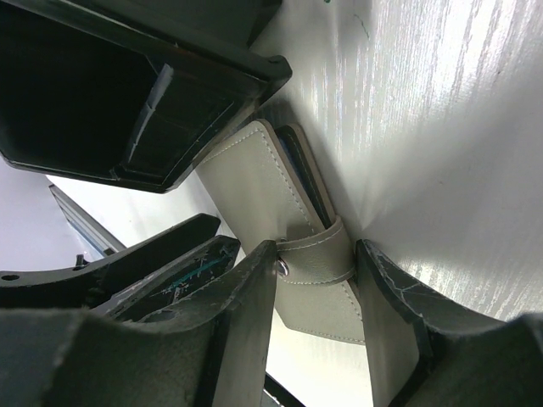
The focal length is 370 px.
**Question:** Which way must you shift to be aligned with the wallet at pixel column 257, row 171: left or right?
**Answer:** left

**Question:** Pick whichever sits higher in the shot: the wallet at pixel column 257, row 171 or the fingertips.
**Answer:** the wallet at pixel column 257, row 171

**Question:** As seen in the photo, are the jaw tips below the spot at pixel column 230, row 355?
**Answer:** no

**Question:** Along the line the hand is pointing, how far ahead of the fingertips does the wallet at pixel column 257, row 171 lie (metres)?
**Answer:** 0.028

